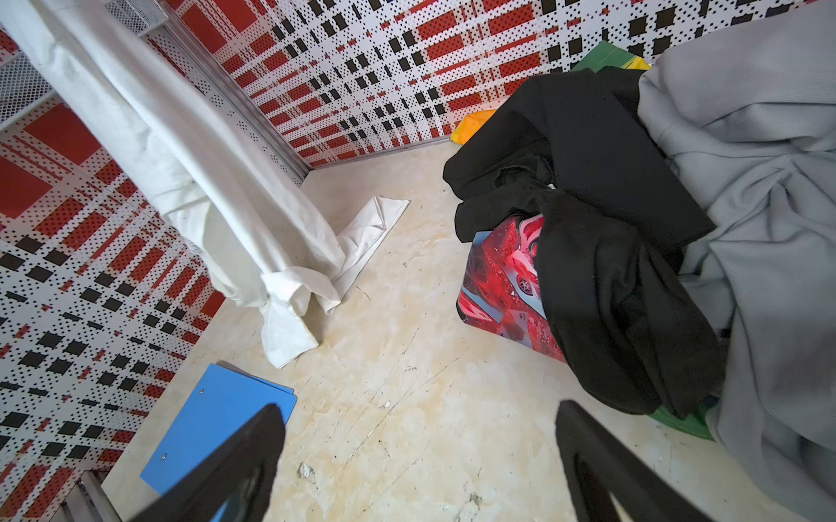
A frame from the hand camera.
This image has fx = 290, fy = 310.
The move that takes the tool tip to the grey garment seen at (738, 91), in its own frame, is 20 centimetres to the right, 9 centimetres up and 14 centimetres forward.
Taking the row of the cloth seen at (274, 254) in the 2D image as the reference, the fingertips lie below it.
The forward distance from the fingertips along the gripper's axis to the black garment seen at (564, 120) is 22 centimetres.
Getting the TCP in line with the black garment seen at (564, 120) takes 13 centimetres to the right and 7 centimetres up.
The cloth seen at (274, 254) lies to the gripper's left.
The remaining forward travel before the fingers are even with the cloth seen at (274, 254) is 30 centimetres.
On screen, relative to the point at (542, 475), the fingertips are higher.
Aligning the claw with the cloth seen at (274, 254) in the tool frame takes 20 centimetres to the left and 9 centimetres down.
